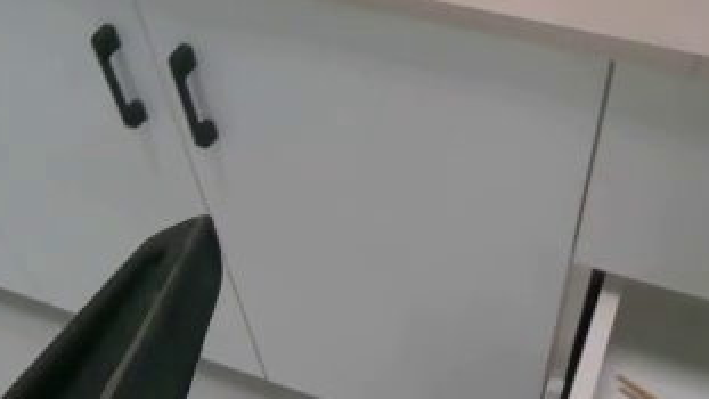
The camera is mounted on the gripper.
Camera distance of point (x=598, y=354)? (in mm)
627 millimeters

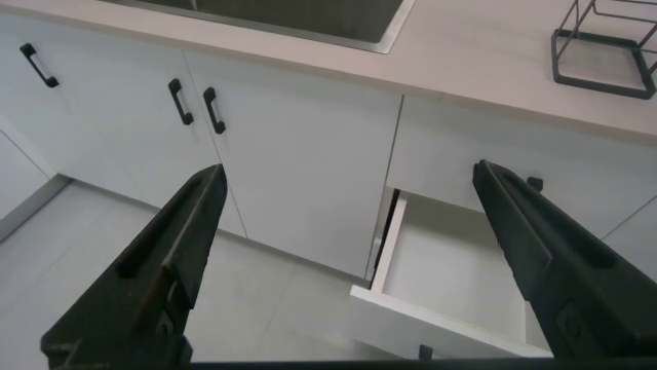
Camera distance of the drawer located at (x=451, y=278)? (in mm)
734 millimeters

